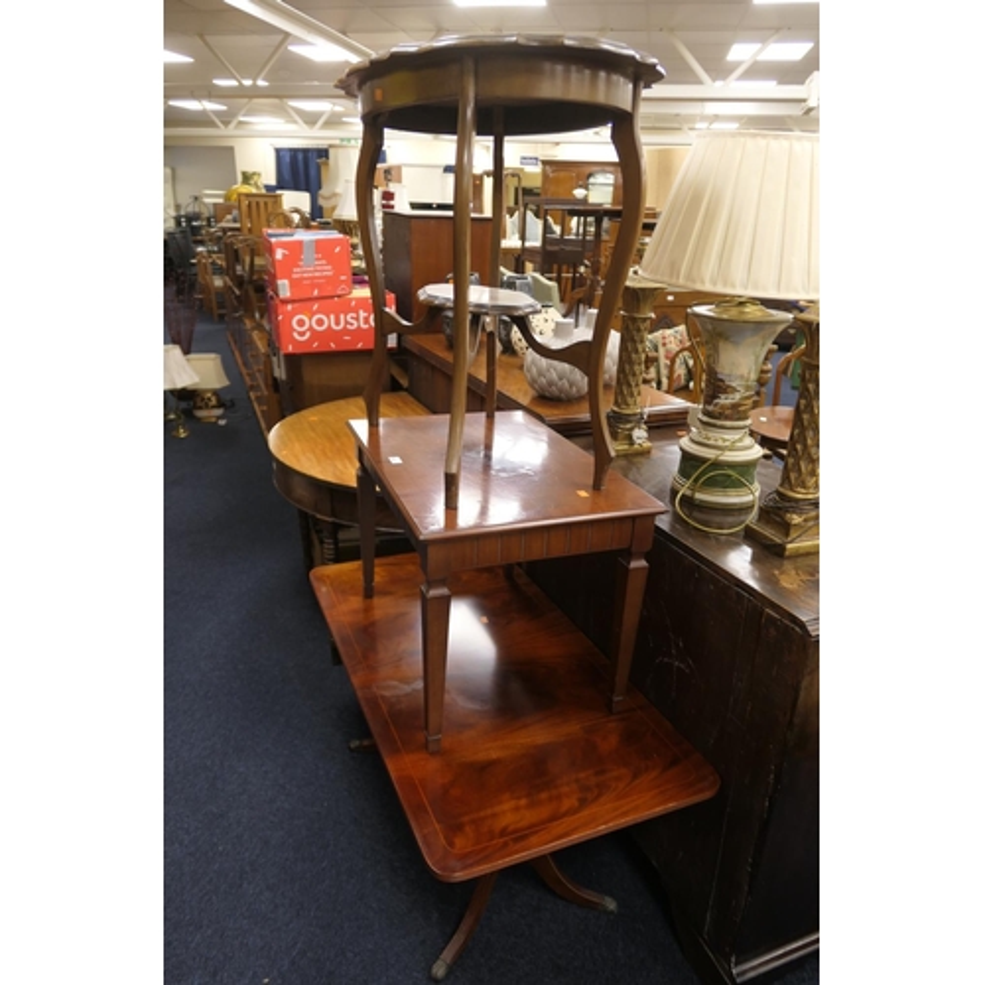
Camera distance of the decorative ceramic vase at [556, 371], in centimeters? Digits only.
209.5
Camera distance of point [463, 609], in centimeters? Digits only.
199.9
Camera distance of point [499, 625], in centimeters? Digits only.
195.3
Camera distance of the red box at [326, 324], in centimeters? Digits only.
315.2
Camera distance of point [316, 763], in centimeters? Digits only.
218.8
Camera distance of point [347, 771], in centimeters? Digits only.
216.5
